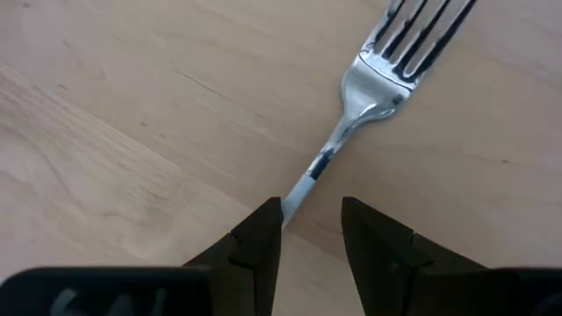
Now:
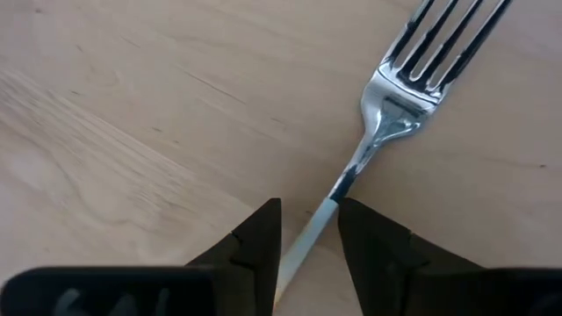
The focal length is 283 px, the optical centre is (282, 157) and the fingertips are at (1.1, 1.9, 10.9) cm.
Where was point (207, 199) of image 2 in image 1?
[192, 192]
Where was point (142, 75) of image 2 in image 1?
[129, 71]
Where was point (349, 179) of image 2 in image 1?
[325, 159]
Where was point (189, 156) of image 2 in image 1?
[175, 150]
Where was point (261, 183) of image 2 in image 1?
[242, 175]
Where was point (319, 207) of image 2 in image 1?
[290, 192]
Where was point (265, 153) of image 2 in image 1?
[247, 145]
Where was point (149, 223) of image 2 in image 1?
[136, 215]
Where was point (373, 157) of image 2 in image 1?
[350, 138]
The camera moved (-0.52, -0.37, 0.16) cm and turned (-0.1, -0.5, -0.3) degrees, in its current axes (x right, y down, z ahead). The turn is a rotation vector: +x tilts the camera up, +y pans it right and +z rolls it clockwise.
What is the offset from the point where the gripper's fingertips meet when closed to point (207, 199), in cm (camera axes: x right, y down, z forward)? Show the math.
In image 1: (192, 192)
Lens distortion: small
Corrected for the turn = (192, 192) rotated by (0.1, 0.5, 0.3) degrees = (195, 191)
Parallax in x = 195 - 207 = -12 px
Pixels from centre = 195 - 282 = -87 px
Depth = (focal length * move right - pixels from centre * move ahead) / parallax = (283 * (-0.52) - (-87) * 0.16) / (-12) = (-147.16 - (-13.92)) / (-12) = -133.24 / (-12) = 11.1 cm
Right of the camera = (x - centre x) * depth / focal length = (207 - 282) * 11.1 / 283 = -2.9 cm
Down from the camera = (y - centre y) * depth / focal length = (199 - 157) * 11.1 / 283 = 1.6 cm
Offset = (right, down, depth) - fingertips = (-2.9, 1.6, 11.1) - (1.1, 1.9, 10.9) = (-4.0, -0.3, 0.2) cm
Between the fingers? maybe
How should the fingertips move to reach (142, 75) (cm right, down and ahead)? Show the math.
In image 1: (129, 71)
Lens distortion: small, but the shift is too small to rely on once the turn is undone
Estimated depth ≈ 11.2 cm
Right of the camera = (x - centre x) * depth / focal length = (142 - 282) * 11.2 / 283 = -5.5 cm
Down from the camera = (y - centre y) * depth / focal length = (75 - 157) * 11.2 / 283 = -3.2 cm
Offset = (right, down, depth) - fingertips = (-5.5, -3.2, 11.2) - (1.1, 1.9, 10.9) = (-6.6, -5.1, 0.3) cm
Between the fingers? no
